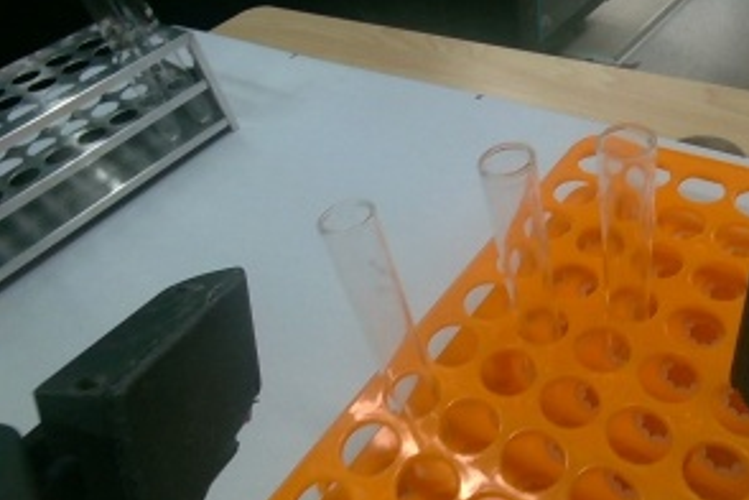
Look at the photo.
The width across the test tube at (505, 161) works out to 1.5 cm.
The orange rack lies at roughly 15.9 cm from the camera.
